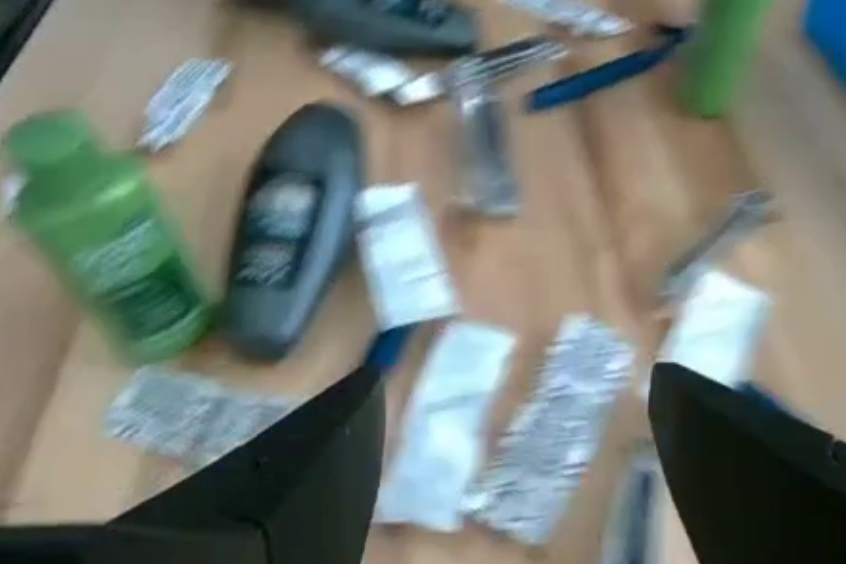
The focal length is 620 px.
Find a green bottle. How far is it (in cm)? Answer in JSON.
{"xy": [87, 211], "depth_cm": 17.6}
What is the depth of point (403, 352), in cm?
23.8
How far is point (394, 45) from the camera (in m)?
0.351
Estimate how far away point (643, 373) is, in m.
0.235
